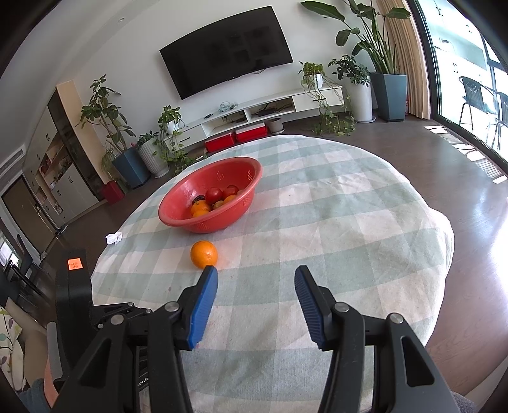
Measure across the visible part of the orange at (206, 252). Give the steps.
True span ≈ 3.9 cm
Edges: (189, 257), (217, 250)
Apparent span = √((217 − 189)² + (257 − 250)²) = 29 px
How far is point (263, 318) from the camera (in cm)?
18.4
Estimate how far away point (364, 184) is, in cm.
28.4
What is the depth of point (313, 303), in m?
0.083
